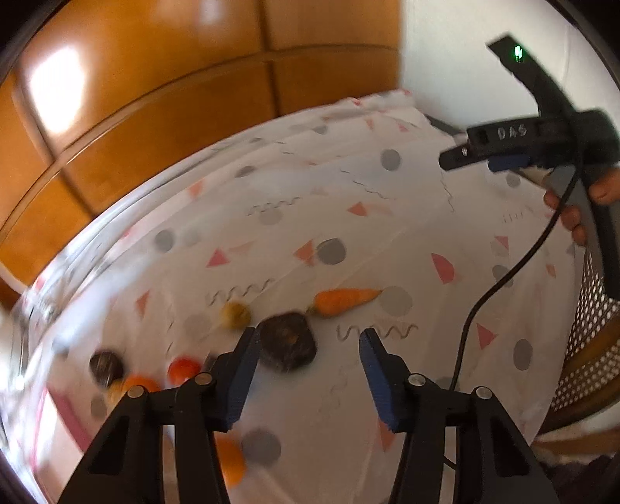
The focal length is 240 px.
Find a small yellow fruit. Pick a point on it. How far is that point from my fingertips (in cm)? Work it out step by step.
Where the fingertips would meet: at (307, 332), depth ≈ 13.1 cm
Small yellow fruit: at (233, 315), depth ≈ 19.1 cm
Forward = object depth - fingertip depth = 19.1 - 13.1 = 6.0 cm
Right of the fingertips ≈ -6.2 cm
Down from the fingertips ≈ 0.3 cm
Straight-line distance = √(forward² + right² + down²) = √(6.0² + (-6.2)² + 0.3²) = 8.6 cm
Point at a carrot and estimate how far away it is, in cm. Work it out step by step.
Position in the image: (343, 301)
Opposite edges: (343, 288), (347, 311)
Apparent size = √((347 - 343)² + (311 - 288)²) = 23 px
True size ≈ 2.0 cm
Distance from the camera = focal length · true size / apparent size = 240 · 2.0 / 23 = 20.9 cm
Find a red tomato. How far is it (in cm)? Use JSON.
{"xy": [182, 368], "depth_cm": 16.2}
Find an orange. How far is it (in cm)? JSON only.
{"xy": [228, 463], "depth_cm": 11.4}
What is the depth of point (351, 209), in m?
0.272
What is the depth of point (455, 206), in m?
0.267
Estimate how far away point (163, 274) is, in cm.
23.9
